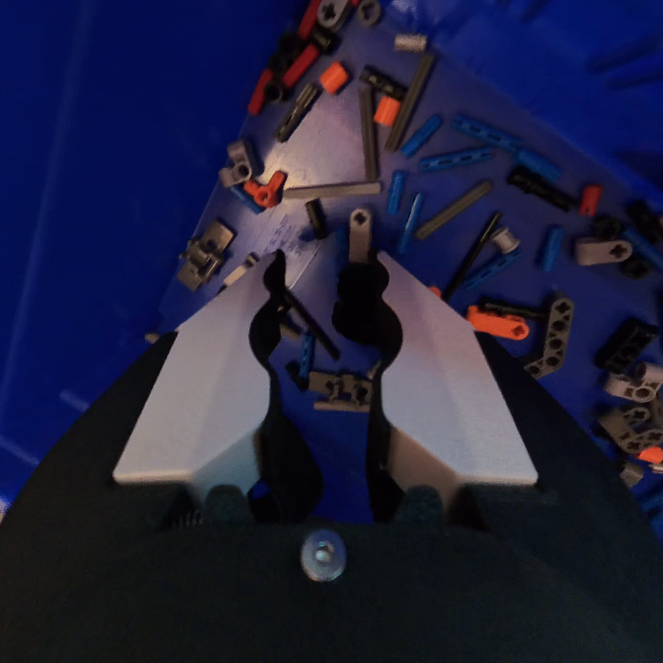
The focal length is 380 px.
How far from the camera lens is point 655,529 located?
190 millimetres

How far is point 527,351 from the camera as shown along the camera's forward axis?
0.160m

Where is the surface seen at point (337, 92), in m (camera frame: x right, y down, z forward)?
(0.002, -0.088, 0.127)

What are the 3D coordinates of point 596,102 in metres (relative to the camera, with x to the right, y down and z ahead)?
(0.063, -0.055, 0.085)

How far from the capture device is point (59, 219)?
9.8cm

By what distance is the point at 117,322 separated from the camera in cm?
16.5

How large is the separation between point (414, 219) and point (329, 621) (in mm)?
124

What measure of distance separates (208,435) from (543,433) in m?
0.061

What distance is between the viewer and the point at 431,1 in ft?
0.289

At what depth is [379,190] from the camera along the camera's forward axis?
137mm

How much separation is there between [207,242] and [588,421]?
0.185 metres

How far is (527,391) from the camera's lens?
79 millimetres

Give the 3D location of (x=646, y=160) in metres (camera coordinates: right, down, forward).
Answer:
(0.084, -0.046, 0.096)

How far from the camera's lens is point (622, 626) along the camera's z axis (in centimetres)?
5.1

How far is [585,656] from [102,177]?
13.2 centimetres

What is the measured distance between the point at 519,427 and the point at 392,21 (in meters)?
0.127

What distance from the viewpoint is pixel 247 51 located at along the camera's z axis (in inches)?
4.40

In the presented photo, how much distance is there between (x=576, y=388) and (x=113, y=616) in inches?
6.86
